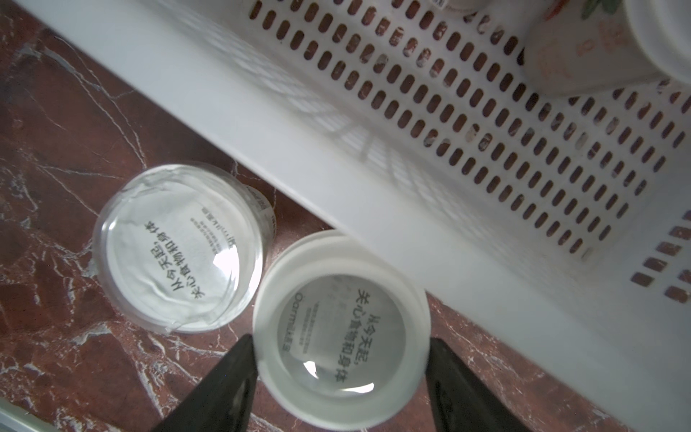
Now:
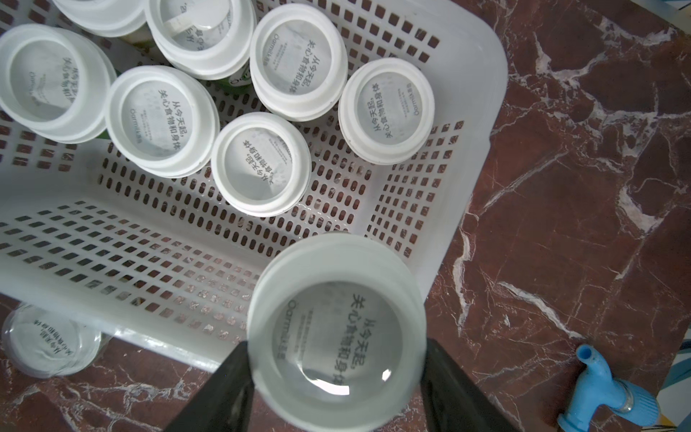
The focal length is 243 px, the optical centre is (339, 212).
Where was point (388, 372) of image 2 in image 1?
moved
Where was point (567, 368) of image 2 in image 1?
out of view
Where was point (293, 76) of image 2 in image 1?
out of view
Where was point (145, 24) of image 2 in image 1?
out of view
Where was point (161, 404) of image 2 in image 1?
hidden
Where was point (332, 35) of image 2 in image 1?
out of view
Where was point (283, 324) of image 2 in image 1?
moved
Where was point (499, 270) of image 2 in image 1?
out of view
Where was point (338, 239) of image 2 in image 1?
moved
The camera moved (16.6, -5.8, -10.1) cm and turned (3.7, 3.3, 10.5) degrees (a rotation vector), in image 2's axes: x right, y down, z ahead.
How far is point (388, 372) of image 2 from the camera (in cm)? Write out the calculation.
Match in image 1: it moved, so can't triangulate
Estimated depth ≈ 8.7 cm
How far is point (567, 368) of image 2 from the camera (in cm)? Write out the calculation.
Match in image 1: out of view, so can't triangulate
Estimated depth ≈ 29.6 cm
